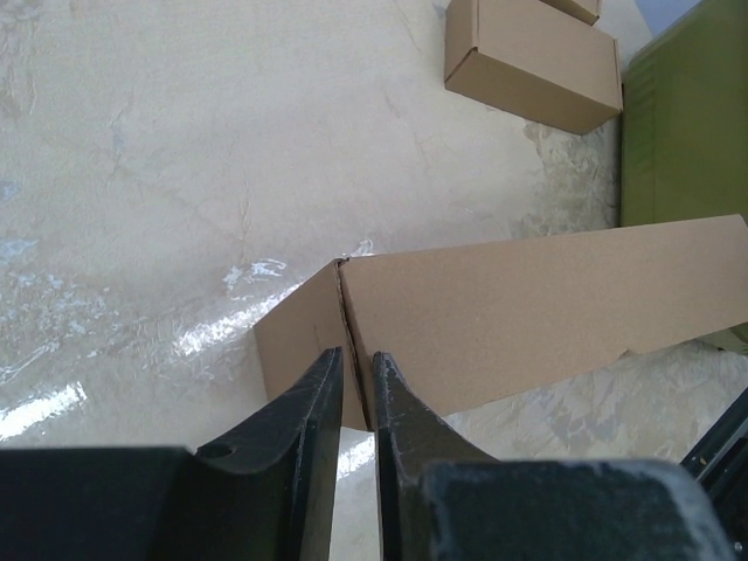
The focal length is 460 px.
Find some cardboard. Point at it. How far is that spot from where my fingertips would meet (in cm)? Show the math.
Where the fingertips would meet: pixel (356, 359), depth ≈ 14.8 cm
Cardboard: pixel (520, 57), depth ≈ 41.4 cm
Ahead = object depth - fingertip depth = 41.4 - 14.8 = 26.6 cm
Right of the fingertips ≈ 13.6 cm
Down from the fingertips ≈ -23.2 cm
Straight-line distance = √(ahead² + right² + down²) = √(26.6² + 13.6² + (-23.2)²) = 37.8 cm
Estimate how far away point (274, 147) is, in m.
0.35
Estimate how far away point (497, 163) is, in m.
0.45
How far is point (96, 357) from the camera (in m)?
0.28
